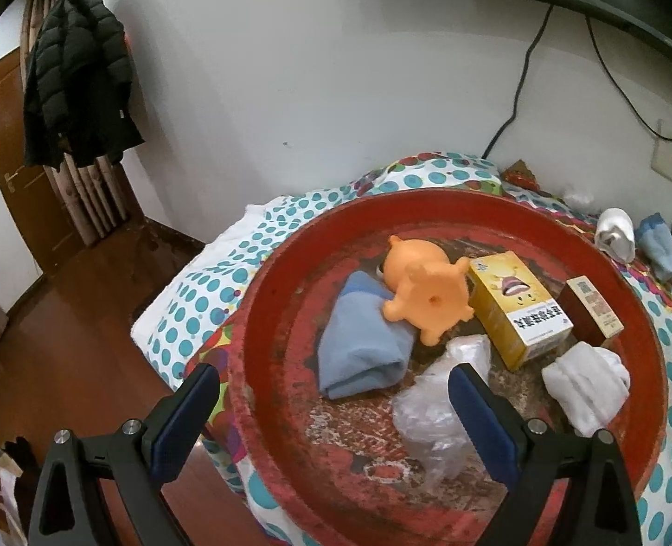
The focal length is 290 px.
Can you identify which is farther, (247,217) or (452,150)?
(247,217)

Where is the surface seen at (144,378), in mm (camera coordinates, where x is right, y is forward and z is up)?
(-765, 896, -412)

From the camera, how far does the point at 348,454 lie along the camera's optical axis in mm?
134

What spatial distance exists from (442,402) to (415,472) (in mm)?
50

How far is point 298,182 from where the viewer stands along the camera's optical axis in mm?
697

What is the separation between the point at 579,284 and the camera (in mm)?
171

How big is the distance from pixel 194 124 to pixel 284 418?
98.1 cm

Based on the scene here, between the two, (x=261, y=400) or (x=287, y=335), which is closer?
(x=261, y=400)

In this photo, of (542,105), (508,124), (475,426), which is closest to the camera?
(475,426)

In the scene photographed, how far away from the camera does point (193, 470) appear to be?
2.163 ft

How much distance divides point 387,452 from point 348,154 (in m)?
0.554

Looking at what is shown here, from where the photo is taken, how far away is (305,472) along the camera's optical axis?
0.418 ft

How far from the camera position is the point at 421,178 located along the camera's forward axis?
0.352 metres

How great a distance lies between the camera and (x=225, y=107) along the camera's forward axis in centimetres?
66.6

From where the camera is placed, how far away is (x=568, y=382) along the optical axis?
0.117m

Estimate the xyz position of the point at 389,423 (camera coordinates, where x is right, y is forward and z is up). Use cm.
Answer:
(3.1, 14.7, -8.7)

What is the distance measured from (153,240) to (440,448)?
5.174ft

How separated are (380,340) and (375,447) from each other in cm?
6.2

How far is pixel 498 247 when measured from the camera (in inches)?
10.29

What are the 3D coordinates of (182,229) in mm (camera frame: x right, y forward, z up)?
(-841, 1405, 247)

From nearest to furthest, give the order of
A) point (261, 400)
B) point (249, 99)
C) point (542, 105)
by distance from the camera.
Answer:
point (261, 400) → point (542, 105) → point (249, 99)

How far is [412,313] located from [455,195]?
0.604ft

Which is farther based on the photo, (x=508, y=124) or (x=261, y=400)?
(x=508, y=124)
